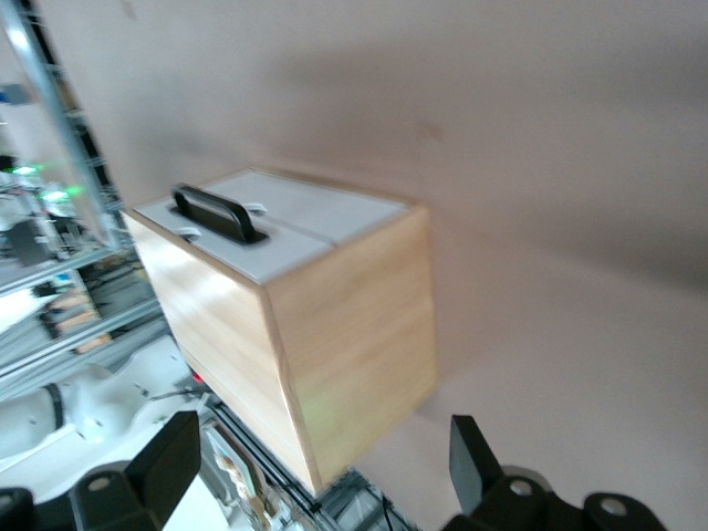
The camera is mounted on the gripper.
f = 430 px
Q: I'm wondering how far the handle @ 219,212 is from the spot at 219,156. Round it. Say it as you would aloud.
A: Thirty-four centimetres.
Q: Give the 3D distance separating the spot at 562,404 and the spot at 247,272. Round it. Say it as you would aloud.
A: Thirty-three centimetres.
Q: Could you estimate how far the handle @ 219,212 is from the camera? Round it. Say it as you would aloud.
A: Forty-four centimetres.
Q: Does the spot at 247,272 or the spot at 292,37 sit farther from the camera?
A: The spot at 292,37.
Q: How far is the spot at 562,404 from where the picture was taken? Round it. Say it as you would aloud.
A: Forty-two centimetres.
Q: At what distance from the camera does the spot at 219,156 appear? Round it. Say it as you would aloud.
A: Seventy-four centimetres.
